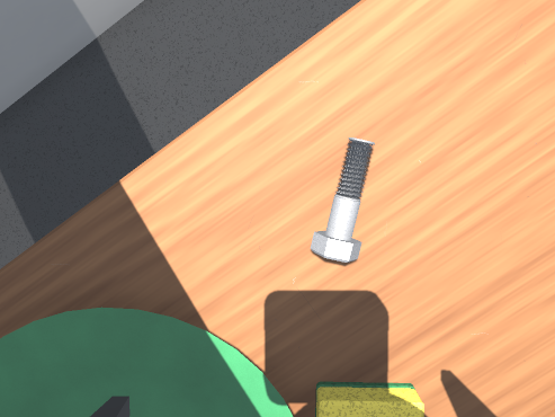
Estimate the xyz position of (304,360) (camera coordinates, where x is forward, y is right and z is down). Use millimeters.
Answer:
(308, 17, 97)

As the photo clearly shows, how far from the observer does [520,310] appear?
0.303 meters

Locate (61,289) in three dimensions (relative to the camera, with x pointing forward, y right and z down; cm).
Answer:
(30.4, -13.5, 5.1)

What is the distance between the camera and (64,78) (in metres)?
1.005

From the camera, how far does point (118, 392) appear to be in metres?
0.308

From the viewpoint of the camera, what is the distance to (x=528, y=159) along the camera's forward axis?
0.957 ft

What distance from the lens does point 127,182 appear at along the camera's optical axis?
0.295 meters

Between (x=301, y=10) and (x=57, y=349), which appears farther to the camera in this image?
(x=301, y=10)

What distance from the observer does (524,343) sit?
30.6 cm

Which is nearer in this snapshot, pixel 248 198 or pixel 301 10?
pixel 248 198

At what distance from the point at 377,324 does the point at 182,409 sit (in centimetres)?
13.6

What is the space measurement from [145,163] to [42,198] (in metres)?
0.853

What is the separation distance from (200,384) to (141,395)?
41mm

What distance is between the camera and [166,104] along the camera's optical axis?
101.0cm

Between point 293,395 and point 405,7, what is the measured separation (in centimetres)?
24.4

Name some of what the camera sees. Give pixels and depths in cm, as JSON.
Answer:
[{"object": "bolt", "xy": [345, 207], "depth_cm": 27.6}]

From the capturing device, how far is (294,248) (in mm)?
299
